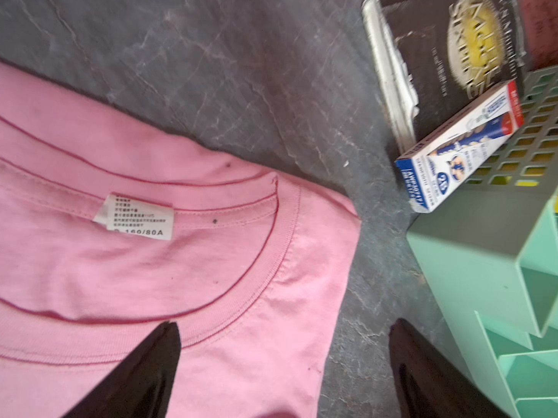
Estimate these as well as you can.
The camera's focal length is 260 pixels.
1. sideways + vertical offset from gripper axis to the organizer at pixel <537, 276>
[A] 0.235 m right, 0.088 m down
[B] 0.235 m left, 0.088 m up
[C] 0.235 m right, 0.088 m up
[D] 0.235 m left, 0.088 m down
A
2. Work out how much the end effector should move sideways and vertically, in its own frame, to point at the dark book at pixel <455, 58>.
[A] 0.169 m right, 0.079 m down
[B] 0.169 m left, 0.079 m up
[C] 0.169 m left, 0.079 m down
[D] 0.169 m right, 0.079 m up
D
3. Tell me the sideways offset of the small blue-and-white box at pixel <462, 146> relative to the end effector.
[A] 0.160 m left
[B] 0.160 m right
B
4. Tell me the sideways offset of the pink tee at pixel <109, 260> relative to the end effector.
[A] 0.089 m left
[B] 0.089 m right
A
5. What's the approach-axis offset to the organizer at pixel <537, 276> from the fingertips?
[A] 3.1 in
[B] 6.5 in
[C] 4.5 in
C
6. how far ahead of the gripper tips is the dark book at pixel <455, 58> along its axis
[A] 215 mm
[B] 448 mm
A
